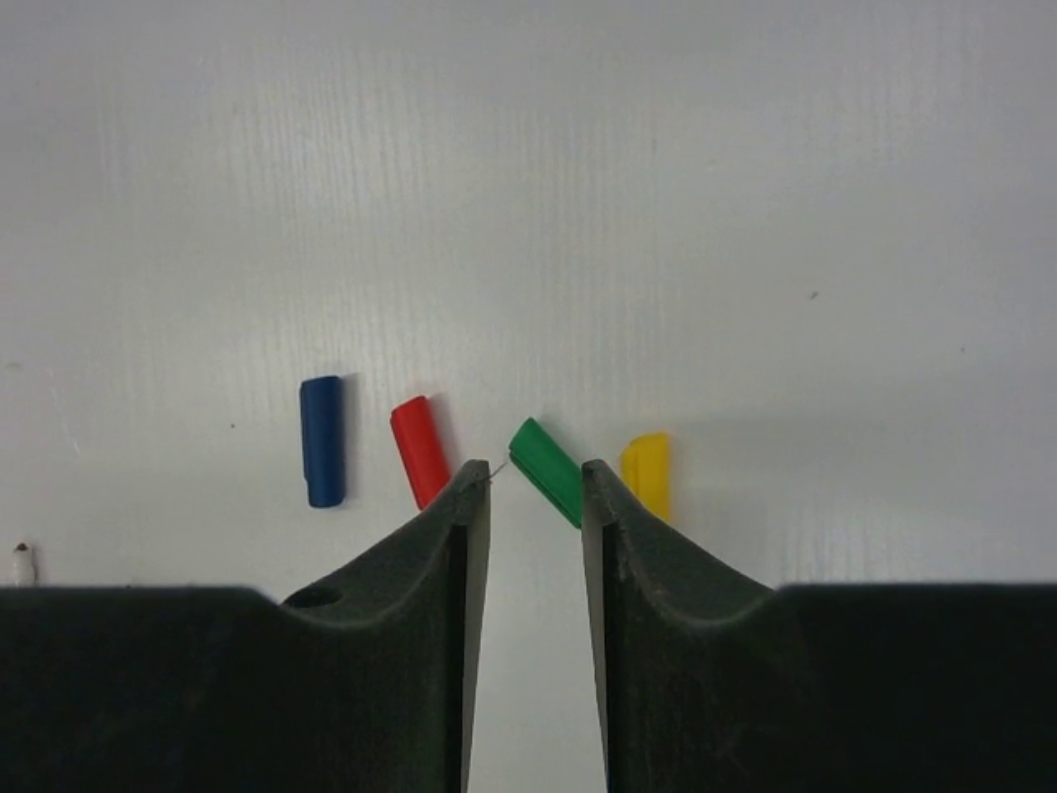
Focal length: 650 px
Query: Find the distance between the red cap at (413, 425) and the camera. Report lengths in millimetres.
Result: Approximately 194 mm.
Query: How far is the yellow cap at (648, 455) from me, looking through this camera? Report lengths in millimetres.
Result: Approximately 184 mm.
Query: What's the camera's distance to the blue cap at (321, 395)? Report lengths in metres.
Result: Approximately 0.200 m.
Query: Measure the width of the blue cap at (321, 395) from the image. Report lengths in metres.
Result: Approximately 0.012 m.
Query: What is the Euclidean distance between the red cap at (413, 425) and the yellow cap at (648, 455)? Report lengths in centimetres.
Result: Approximately 7.0 cm.
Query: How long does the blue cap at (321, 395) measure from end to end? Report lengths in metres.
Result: Approximately 0.040 m.
